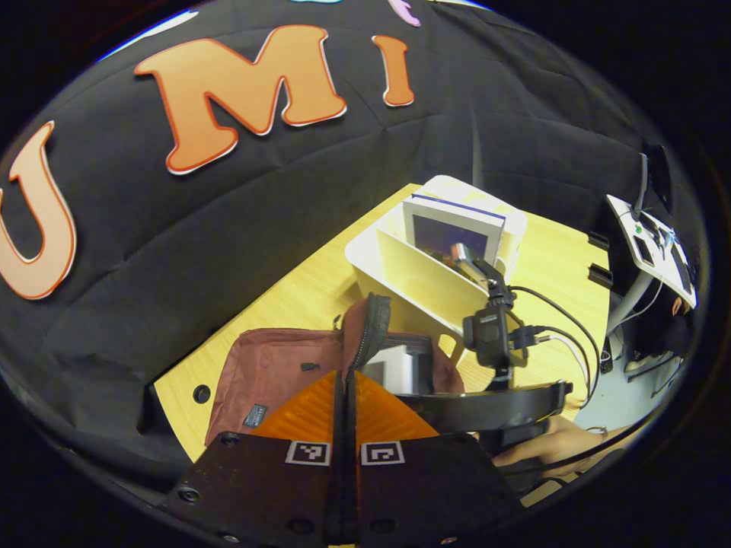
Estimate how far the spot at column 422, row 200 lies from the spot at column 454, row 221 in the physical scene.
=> roughly 6.5cm
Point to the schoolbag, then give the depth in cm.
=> column 279, row 372, 32.6cm
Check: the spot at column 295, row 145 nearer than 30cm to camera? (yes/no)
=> no
